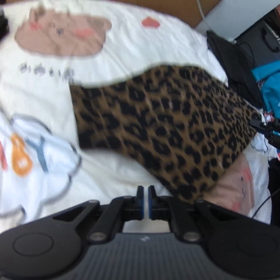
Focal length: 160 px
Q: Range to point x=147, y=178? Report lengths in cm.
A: About 19.3 centimeters.
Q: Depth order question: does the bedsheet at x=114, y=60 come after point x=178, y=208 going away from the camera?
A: yep
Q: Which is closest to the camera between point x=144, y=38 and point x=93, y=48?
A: Point x=93, y=48, I think.
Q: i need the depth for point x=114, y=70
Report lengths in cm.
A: Maybe 23.3 centimeters.
